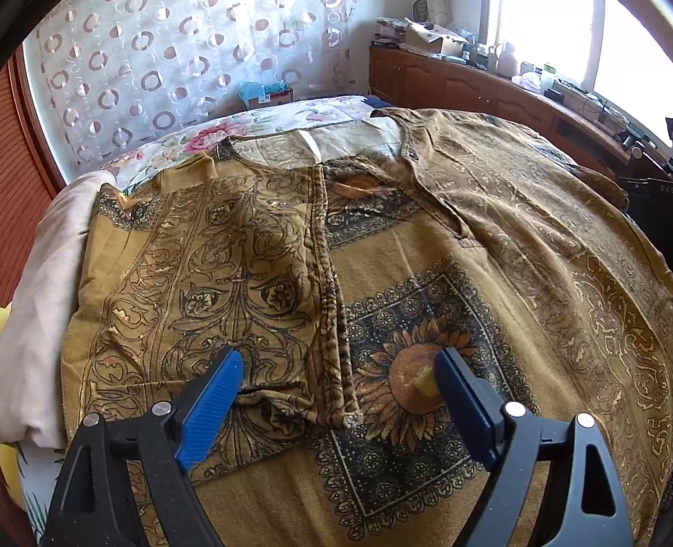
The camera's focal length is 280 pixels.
When the spot at pixel (303, 365) and the spot at pixel (208, 428) are compared by distance to the camera, the closer is the spot at pixel (208, 428).
The distance between the camera and the spot at pixel (138, 249) comes out to fifteen centimetres.
The estimated depth of the spot at pixel (429, 360) from the camera is eleven centimetres.
From the camera's viewpoint, the closer of the spot at pixel (394, 488) and the spot at pixel (478, 69) is the spot at pixel (394, 488).
